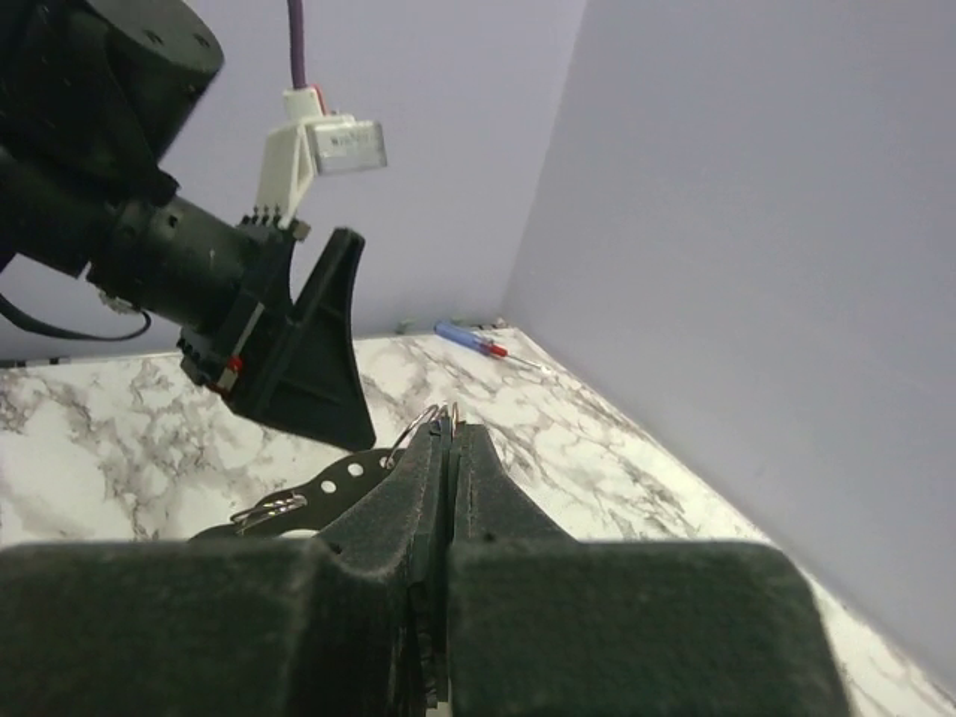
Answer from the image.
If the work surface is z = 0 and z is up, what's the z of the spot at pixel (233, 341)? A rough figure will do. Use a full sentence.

The spot at pixel (233, 341) is 27 cm above the work surface.

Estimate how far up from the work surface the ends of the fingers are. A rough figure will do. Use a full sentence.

The fingertips are 33 cm off the work surface.

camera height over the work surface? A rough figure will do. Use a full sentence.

The camera is 42 cm above the work surface.

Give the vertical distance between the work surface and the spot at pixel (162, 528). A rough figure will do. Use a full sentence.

Relative to the work surface, the height of the spot at pixel (162, 528) is 0 cm.

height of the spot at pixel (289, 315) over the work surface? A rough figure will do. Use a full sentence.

Relative to the work surface, the height of the spot at pixel (289, 315) is 29 cm.

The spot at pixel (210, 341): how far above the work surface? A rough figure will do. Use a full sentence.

Relative to the work surface, the height of the spot at pixel (210, 341) is 27 cm.

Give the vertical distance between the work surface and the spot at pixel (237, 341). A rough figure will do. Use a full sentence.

Relative to the work surface, the height of the spot at pixel (237, 341) is 27 cm.

